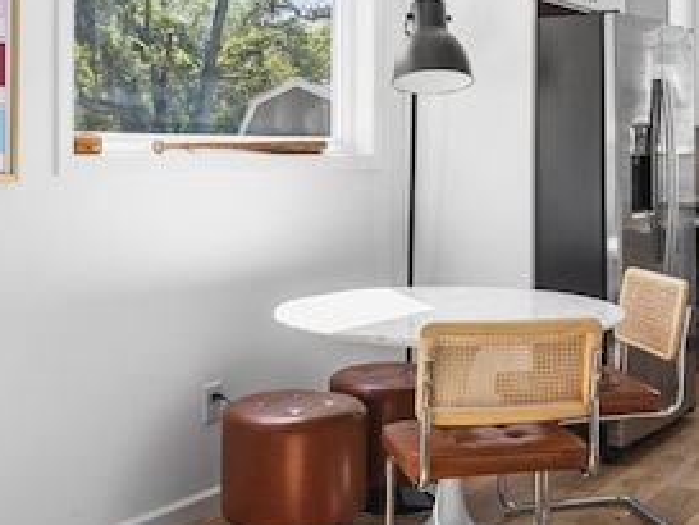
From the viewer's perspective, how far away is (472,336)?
2669mm

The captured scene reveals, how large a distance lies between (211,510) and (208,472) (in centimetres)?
13

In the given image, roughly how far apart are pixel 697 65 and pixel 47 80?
4.72 meters

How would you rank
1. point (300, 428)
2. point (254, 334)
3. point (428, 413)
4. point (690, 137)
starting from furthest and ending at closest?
point (690, 137), point (254, 334), point (300, 428), point (428, 413)

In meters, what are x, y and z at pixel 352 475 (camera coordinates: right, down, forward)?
(0.01, 0.63, 3.35)

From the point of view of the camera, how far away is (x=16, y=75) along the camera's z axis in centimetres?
308

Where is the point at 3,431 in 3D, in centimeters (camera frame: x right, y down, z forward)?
(-93, 45, 316)

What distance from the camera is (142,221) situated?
11.5 ft

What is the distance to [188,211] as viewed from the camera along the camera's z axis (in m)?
3.66

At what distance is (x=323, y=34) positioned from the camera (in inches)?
172

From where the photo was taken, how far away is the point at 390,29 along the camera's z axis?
4442 millimetres

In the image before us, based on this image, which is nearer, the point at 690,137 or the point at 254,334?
the point at 254,334

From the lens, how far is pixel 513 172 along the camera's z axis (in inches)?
171

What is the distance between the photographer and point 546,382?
2754 millimetres

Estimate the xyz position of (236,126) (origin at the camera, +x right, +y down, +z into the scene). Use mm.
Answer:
(-404, -495, 4024)

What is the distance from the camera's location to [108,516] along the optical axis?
138 inches

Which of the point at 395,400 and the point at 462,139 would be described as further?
the point at 462,139

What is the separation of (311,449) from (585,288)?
1505 millimetres

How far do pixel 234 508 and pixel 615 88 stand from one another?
212 cm

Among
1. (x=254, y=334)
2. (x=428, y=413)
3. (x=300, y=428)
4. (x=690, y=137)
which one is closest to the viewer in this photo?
(x=428, y=413)

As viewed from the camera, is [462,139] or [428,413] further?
[462,139]

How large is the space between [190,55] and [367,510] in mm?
1662

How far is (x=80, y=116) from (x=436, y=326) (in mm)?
1440
